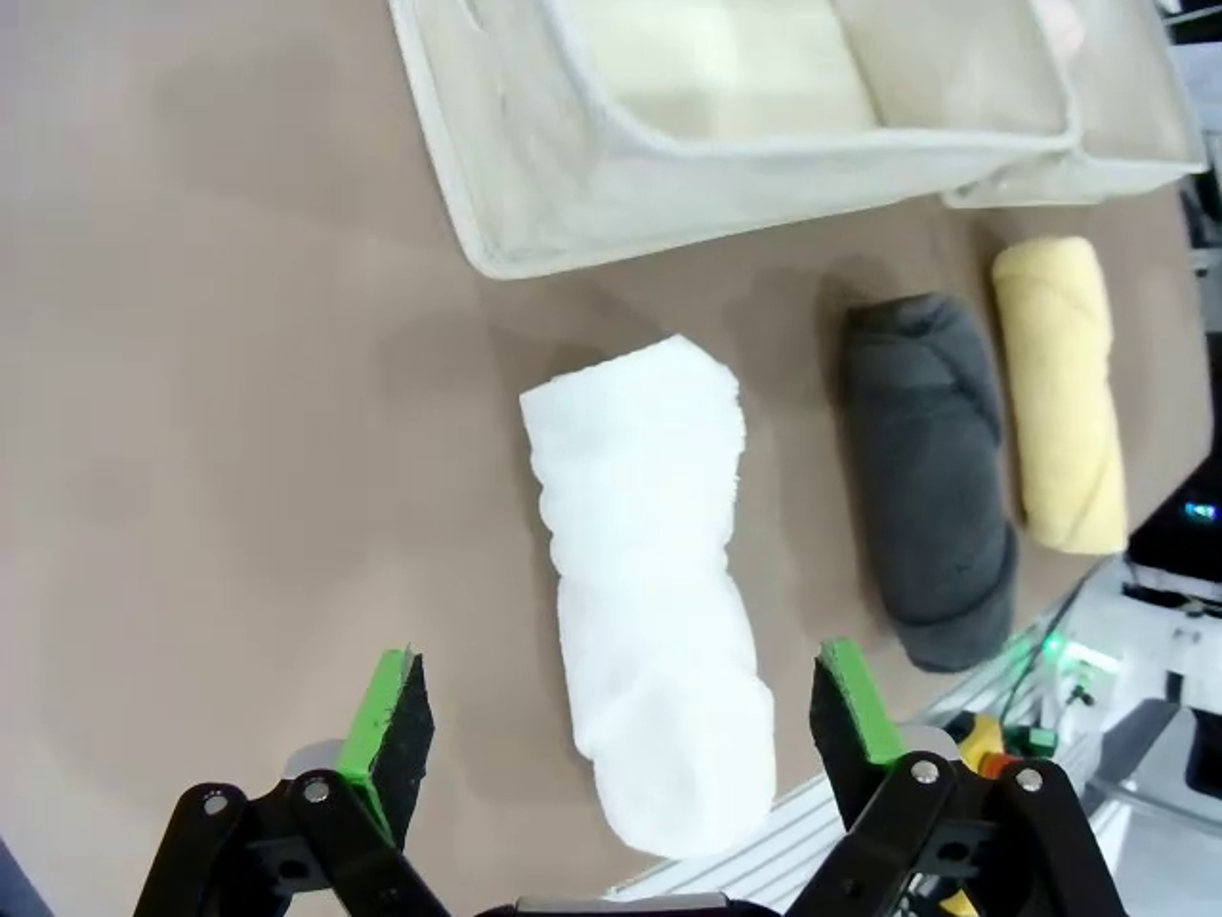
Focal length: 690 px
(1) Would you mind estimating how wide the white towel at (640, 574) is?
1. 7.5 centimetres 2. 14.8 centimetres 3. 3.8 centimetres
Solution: 1
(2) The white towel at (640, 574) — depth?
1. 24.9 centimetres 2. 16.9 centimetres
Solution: 1
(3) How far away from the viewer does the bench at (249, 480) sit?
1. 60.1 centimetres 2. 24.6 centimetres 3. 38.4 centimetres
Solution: 2
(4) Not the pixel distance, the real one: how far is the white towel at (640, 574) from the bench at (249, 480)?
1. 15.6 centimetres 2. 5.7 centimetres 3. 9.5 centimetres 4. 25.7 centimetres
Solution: 1
